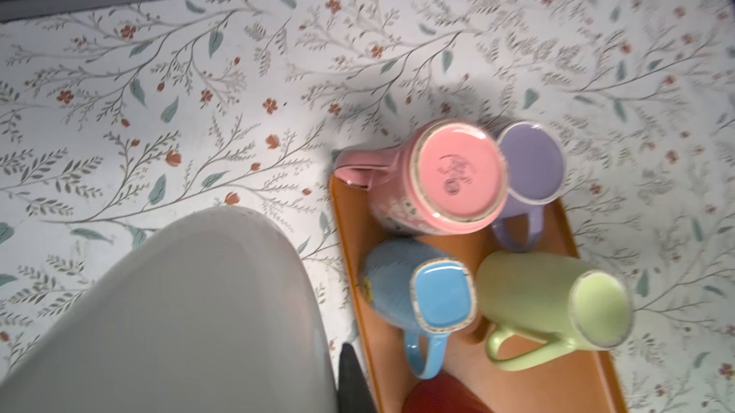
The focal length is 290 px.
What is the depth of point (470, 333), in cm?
32.1
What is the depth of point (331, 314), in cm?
30.9
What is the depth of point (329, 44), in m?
0.353
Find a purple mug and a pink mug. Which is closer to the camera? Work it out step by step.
Purple mug: pixel (529, 145), depth ≈ 26.6 cm
Pink mug: pixel (433, 181), depth ≈ 21.9 cm
Comparison: 21.9 < 26.6
Closer to the camera: pink mug
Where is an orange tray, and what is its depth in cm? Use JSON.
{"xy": [561, 403], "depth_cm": 32.0}
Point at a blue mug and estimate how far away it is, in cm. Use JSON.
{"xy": [416, 285], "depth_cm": 21.6}
